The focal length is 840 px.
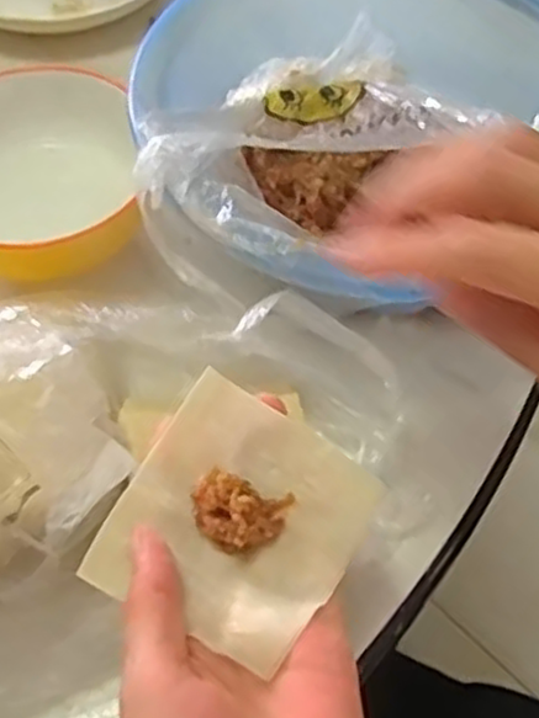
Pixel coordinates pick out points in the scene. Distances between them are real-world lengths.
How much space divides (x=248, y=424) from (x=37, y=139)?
22.4 cm

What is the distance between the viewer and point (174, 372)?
16.20 inches

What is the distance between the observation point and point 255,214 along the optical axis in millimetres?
372

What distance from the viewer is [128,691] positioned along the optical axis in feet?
0.809

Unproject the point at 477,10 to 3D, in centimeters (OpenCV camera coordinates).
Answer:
(13.4, -22.6, 54.6)

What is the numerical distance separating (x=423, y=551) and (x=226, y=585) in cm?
11.6

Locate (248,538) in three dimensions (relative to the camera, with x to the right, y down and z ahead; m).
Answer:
(-0.008, 0.060, 0.286)

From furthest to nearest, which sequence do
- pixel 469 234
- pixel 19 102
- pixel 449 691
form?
1. pixel 449 691
2. pixel 19 102
3. pixel 469 234

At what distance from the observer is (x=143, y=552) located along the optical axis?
273 millimetres

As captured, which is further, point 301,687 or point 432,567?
point 432,567

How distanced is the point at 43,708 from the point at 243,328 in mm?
166

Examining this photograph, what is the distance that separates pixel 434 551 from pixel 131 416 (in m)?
0.143

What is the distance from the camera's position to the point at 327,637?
27.2cm

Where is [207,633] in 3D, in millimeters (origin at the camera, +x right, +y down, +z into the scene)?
(-21, 89, 277)

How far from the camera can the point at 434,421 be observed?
395mm

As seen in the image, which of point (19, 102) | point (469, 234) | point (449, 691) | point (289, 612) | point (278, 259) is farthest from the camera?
point (449, 691)

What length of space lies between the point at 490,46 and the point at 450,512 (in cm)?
33.3

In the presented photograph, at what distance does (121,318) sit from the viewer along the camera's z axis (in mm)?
355

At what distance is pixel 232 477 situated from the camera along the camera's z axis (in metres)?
0.295

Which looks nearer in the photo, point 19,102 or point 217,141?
point 217,141

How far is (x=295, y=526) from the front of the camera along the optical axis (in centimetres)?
29.6

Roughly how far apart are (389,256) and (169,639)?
0.134 metres

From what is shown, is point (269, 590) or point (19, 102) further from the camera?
point (19, 102)
